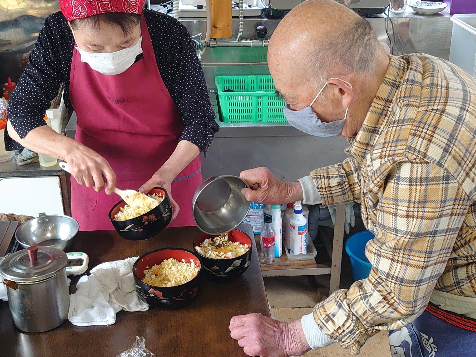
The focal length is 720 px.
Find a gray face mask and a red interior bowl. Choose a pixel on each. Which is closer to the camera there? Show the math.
Gray face mask: pixel (312, 120), depth ≈ 156.3 cm
Red interior bowl: pixel (162, 257), depth ≈ 175.5 cm
Depths: 156.3 < 175.5
Answer: gray face mask
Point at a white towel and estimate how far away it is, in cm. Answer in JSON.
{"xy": [105, 294], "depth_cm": 166.5}
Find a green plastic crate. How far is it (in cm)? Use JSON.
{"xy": [249, 100], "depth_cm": 269.1}
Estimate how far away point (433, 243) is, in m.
1.454
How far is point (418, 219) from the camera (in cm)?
142.9
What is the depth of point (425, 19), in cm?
307.6
